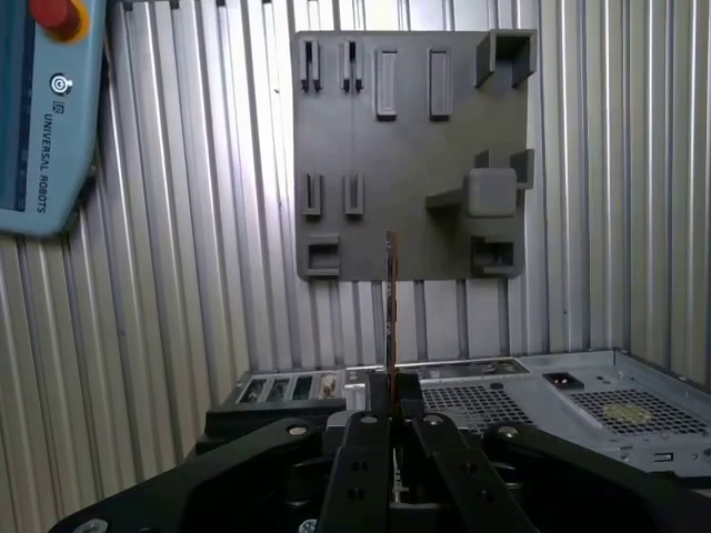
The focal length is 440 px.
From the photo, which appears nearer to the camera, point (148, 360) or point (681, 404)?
point (681, 404)

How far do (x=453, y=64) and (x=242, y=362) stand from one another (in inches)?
12.87

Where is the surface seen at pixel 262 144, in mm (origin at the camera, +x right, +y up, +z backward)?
(-83, 112, -390)

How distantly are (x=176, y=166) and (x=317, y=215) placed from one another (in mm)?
133

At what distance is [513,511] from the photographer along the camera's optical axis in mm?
75

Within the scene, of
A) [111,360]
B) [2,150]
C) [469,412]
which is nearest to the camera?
[469,412]

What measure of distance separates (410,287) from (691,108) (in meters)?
0.303

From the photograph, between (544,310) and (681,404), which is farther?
(544,310)

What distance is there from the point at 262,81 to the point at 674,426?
41.0 centimetres

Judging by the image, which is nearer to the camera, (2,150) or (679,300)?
(2,150)

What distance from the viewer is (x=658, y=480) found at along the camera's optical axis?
0.297 ft

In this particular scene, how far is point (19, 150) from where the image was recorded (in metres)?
0.354

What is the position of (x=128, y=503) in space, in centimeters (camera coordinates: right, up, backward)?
(-4.4, -4.4, -8.3)

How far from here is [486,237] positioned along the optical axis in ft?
1.198

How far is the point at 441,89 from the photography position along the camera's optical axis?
37.5 centimetres

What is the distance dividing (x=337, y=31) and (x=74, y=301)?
339 millimetres

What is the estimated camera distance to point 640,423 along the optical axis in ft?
0.967

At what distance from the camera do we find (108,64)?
1.234 ft

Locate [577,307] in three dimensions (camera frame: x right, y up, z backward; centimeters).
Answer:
(20.8, -3.4, -41.1)

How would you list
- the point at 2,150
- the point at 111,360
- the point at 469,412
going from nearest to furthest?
1. the point at 469,412
2. the point at 2,150
3. the point at 111,360

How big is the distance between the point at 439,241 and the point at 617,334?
0.195m

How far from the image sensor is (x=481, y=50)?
1.183ft

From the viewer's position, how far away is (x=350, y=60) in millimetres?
371
